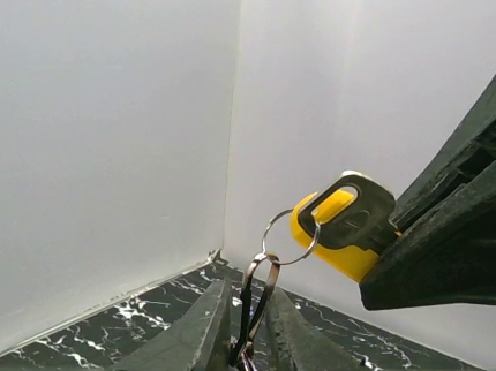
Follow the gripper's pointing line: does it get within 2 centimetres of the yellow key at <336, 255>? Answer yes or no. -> No.
